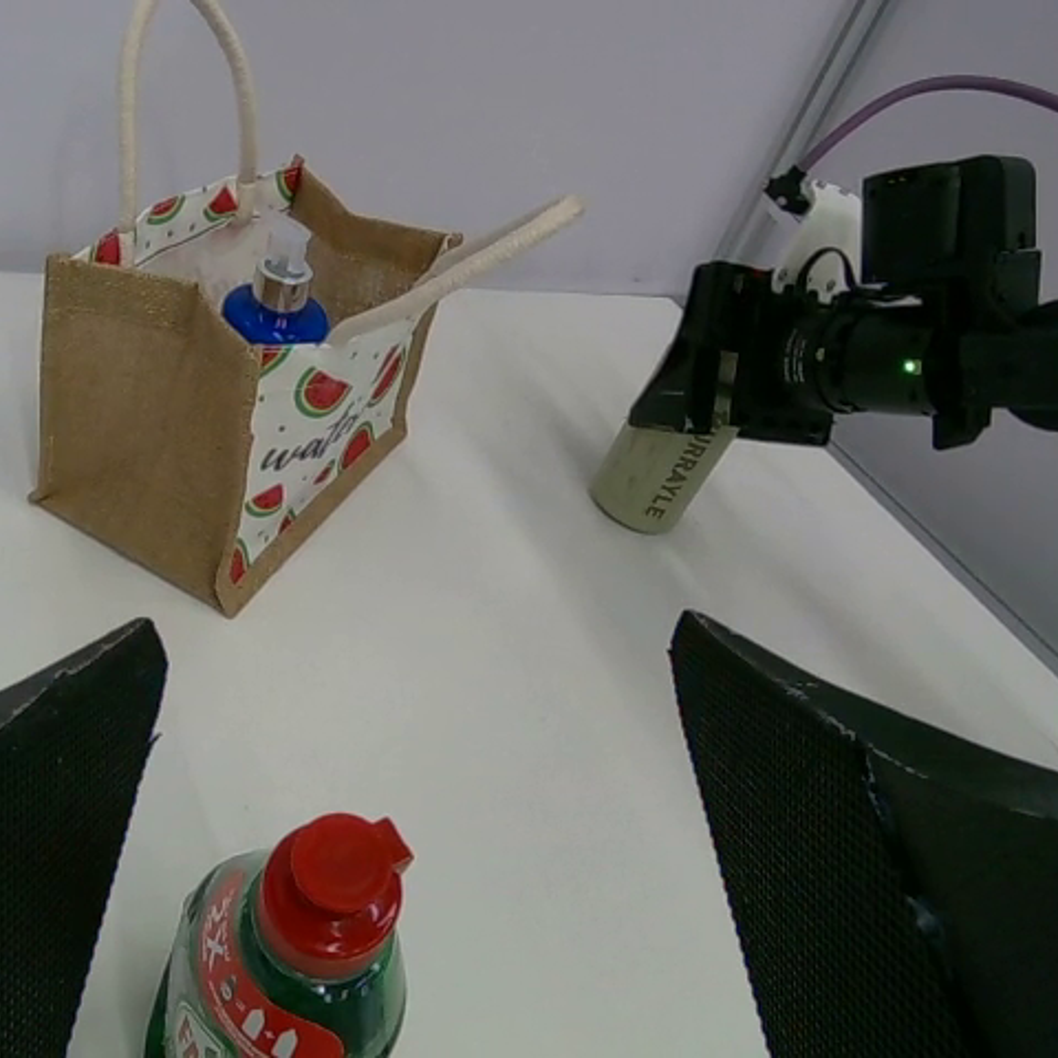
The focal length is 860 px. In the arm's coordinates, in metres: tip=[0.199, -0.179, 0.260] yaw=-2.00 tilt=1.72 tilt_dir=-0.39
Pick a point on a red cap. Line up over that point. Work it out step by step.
Red cap: pixel (333, 893)
Spot straight below the gripper: (350, 804)
Error right in the image ~ -0.002 m
Error up in the image ~ -0.020 m
Image right, in the arm's axes = (cos(yaw), sin(yaw)) = (cos(-2.00), sin(-2.00)) = (-0.416, -0.909)
Image up, in the arm's axes = (-sin(yaw), cos(yaw)) = (0.909, -0.416)
Move = error right * image right + error up * image up = -0.002 * (-0.416, -0.909) + (-0.020) * (0.909, -0.416) = (-0.017, 0.010) m
Goal = tip + move = (0.199, -0.179) + (-0.017, 0.010) = (0.182, -0.169) m
Distance to move = sqrt((-0.017)**2 + 0.010**2) = 0.01972 m
Lined up before the move (within 0.02 m)? 0.01972 < 0.02, so yes
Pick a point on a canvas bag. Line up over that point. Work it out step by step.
Canvas bag: pixel (201, 450)
Spot straight below the gripper: (350, 804)
Error right in the image ~ -0.067 m
Error up in the image ~ 0.242 m
Image right, in the arm's axes = (cos(yaw), sin(yaw)) = (cos(-2.00), sin(-2.00)) = (-0.416, -0.909)
Image up, in the arm's axes = (-sin(yaw), cos(yaw)) = (0.909, -0.416)
Move = error right * image right + error up * image up = -0.067 * (-0.416, -0.909) + 0.242 * (0.909, -0.416) = (0.248, -0.040) m
Goal = tip + move = (0.199, -0.179) + (0.248, -0.040) = (0.447, -0.219) m
Distance to move = sqrt(0.248**2 + (-0.040)**2) = 0.251 m
Lined up before the move (within 0.02 m)? 0.251 >= 0.02, so no
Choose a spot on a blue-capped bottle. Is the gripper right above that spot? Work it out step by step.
Blue-capped bottle: pixel (274, 309)
Spot straight below the gripper: (350, 804)
Error right in the image ~ -0.046 m
Error up in the image ~ 0.300 m
Image right, in the arm's axes = (cos(yaw), sin(yaw)) = (cos(-2.00), sin(-2.00)) = (-0.416, -0.909)
Image up, in the arm's axes = (-sin(yaw), cos(yaw)) = (0.909, -0.416)
Move = error right * image right + error up * image up = -0.046 * (-0.416, -0.909) + 0.300 * (0.909, -0.416) = (0.292, -0.083) m
Goal = tip + move = (0.199, -0.179) + (0.292, -0.083) = (0.491, -0.262) m
Distance to move = sqrt(0.292**2 + (-0.083)**2) = 0.304 m
Lined up (within 0.02 m)? 0.304 >= 0.02, so no
